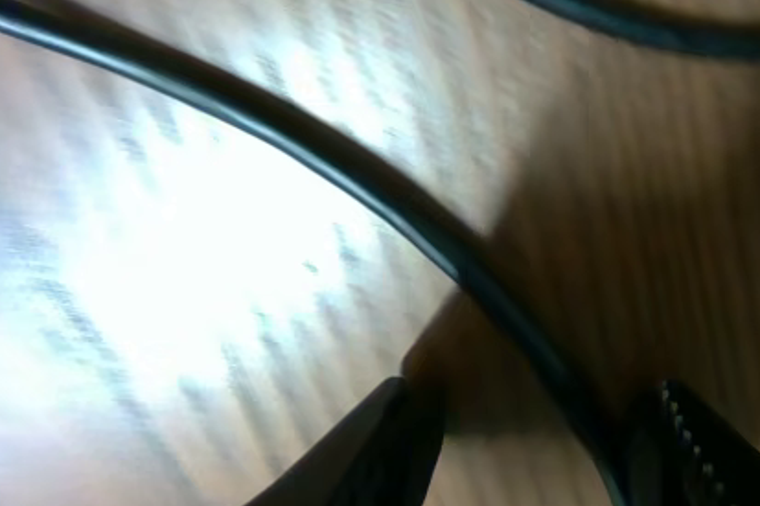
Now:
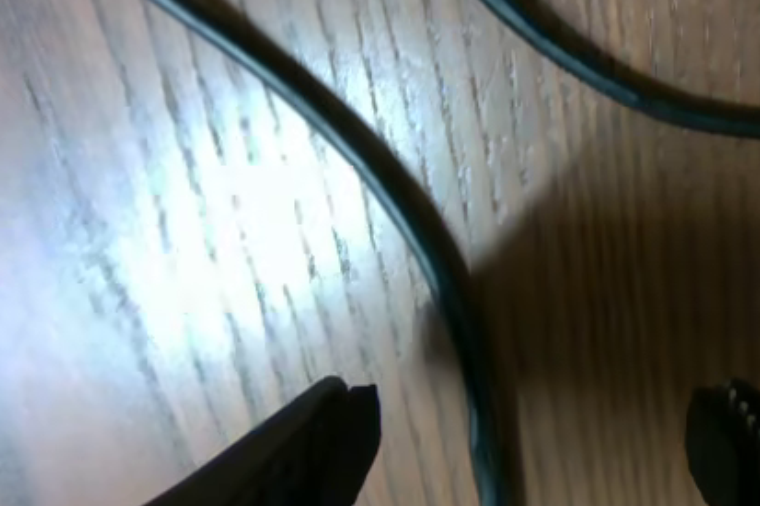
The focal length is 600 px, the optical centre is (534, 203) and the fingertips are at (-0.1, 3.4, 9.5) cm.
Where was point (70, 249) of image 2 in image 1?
[6, 280]
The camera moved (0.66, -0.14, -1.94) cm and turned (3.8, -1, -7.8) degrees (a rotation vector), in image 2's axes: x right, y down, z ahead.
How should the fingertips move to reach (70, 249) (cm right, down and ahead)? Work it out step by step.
In image 1: (6, 280)
Lens distortion: small
Corrected for the turn = (6, 280) rotated by (-3.8, 1, 7.8) degrees = (13, 248)
Parallax in x = 13 − 70 = -57 px
Pixels from centre = 13 − 534 = -521 px
Depth = (focal length × move right − pixels from centre × move ahead) / parallax = (600 × 0.66 − (-521) × (-1.94)) / (-57) = (396 − 1010.74) / (-57) = -614.74 / (-57) = 10.8 cm
Right of the camera ≈ -8.5 cm
Down from the camera ≈ 0.8 cm
Offset = (right, down, depth) − fingertips = (-8.5, 0.8, 10.8) − (-0.1, 3.4, 9.5) = (-8.4, -2.6, 1.3) cm
Between the fingers? no
